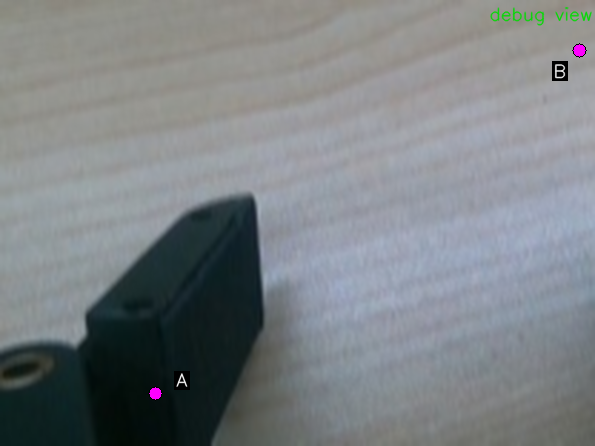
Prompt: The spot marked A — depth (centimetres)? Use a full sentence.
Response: The distance between the lens and the spot marked A is 7.0 cm.

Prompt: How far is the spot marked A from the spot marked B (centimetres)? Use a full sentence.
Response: As the crow flies, the spot marked A to the spot marked B is 11.5 cm.

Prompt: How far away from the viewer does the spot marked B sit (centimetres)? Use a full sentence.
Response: From the viewpoint of this photo, the spot marked B is 13.1 cm away.

